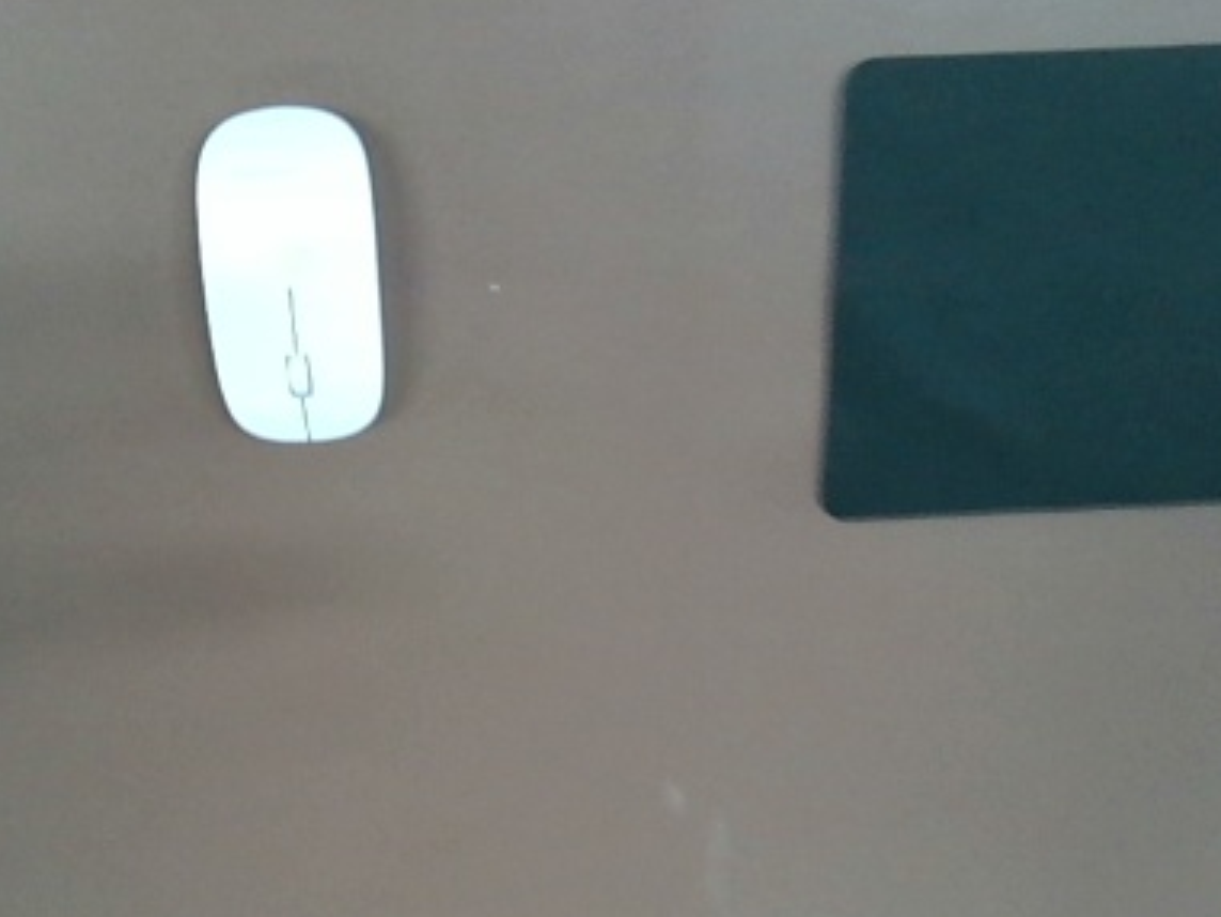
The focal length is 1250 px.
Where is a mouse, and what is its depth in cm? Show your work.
Pixel: (283, 177)
Edges: (280, 106), (300, 442)
Size in the image = √((300 - 280)² + (442 - 106)²) = 337 px
Physical size ≈ 11.4 cm
Depth = focal length · physical size / size in the image = 1250 · 11.4 / 337 = 42.3 cm
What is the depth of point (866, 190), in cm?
42.3
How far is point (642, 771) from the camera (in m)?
0.496
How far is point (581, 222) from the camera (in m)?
0.426
